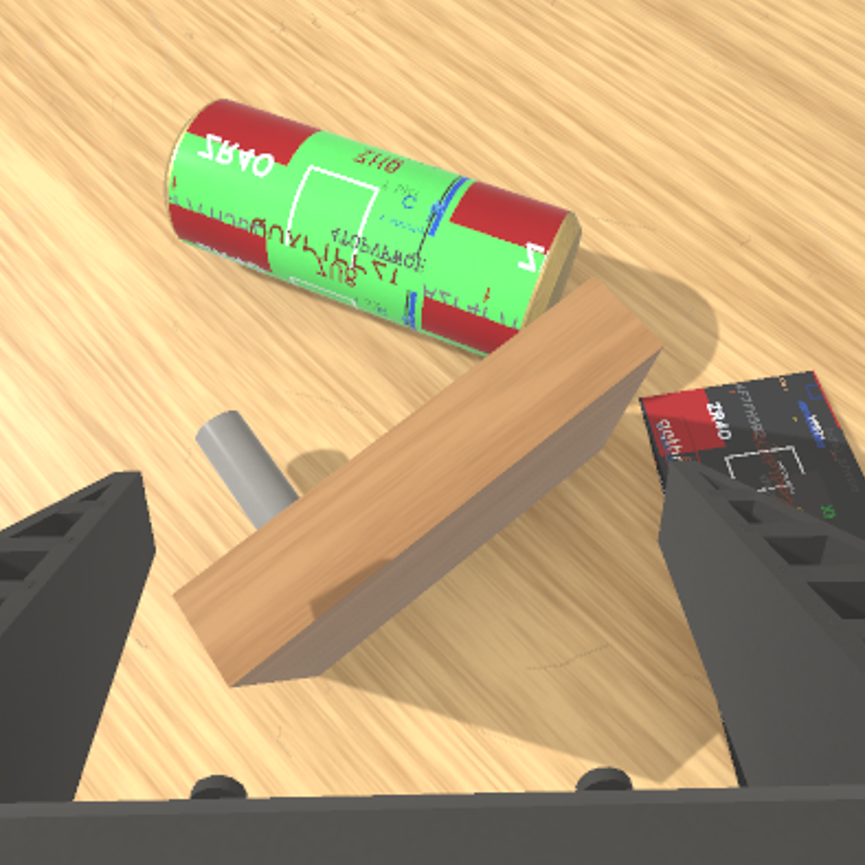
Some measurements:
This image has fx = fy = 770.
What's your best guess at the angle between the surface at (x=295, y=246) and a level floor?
56°.
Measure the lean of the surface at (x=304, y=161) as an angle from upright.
85°.
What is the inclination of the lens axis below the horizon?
74°.
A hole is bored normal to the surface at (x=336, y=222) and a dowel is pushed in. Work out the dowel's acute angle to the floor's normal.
29°.
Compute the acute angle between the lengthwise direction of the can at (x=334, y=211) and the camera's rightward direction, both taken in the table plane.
24°.
